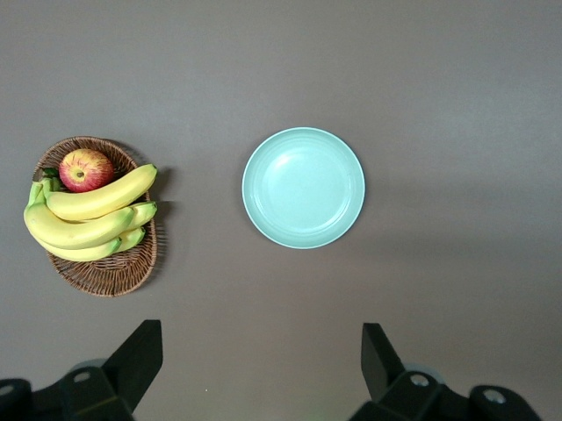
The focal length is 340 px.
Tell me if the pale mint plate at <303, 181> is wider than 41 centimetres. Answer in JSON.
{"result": false}
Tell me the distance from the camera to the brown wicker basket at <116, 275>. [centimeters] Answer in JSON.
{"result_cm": 61.6}
